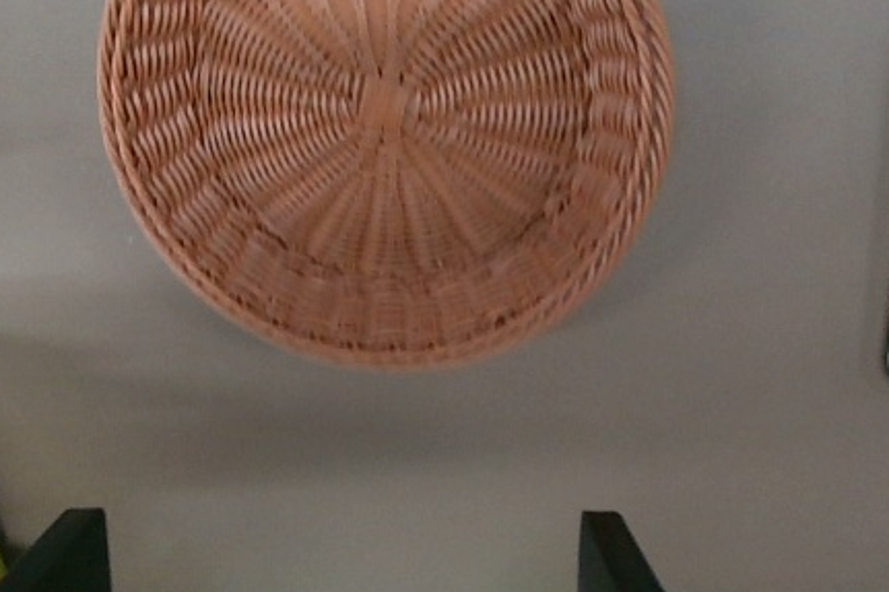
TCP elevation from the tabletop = 12.9 in.
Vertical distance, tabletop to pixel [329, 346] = 2.1 in.
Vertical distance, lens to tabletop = 17.8 in.
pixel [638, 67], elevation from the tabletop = 2.1 in.
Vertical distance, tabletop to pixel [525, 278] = 1.4 in.
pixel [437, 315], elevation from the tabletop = 1.3 in.
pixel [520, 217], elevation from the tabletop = 0.6 in.
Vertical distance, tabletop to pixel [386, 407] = 0.0 in.
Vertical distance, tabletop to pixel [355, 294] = 0.9 in.
